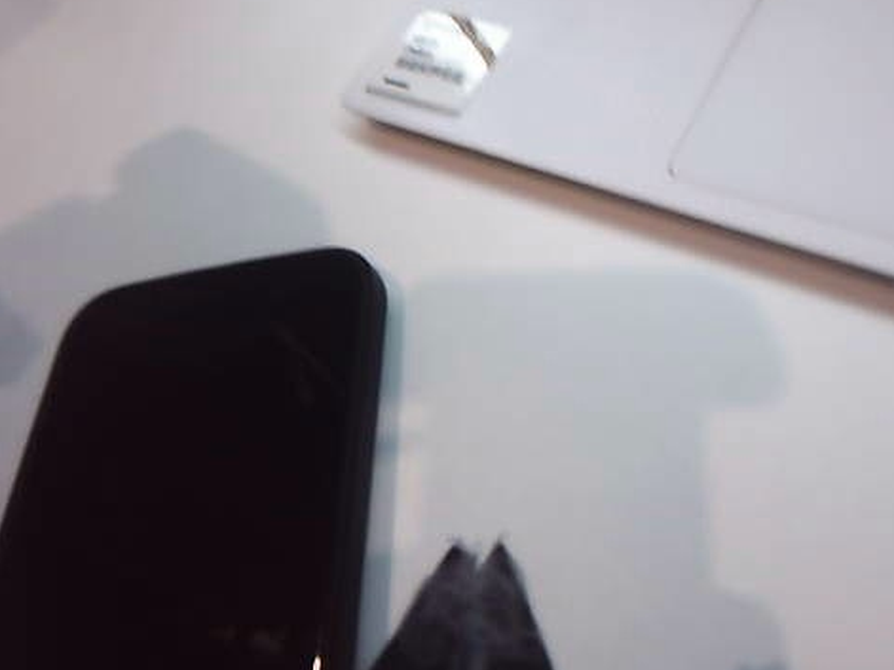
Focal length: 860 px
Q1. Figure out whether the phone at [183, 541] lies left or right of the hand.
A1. The phone at [183, 541]? left.

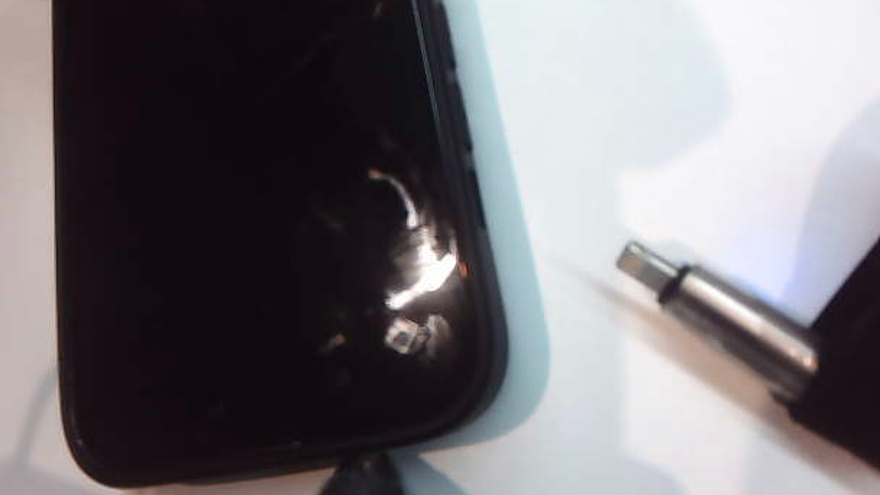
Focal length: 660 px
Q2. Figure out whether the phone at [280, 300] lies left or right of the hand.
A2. The phone at [280, 300]? left.

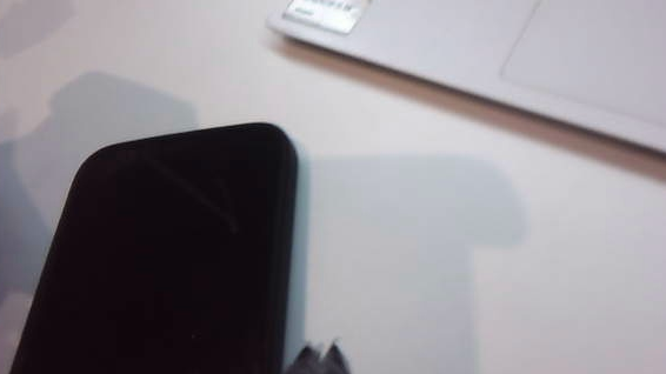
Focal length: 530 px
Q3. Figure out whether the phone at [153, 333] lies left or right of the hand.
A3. The phone at [153, 333]? left.

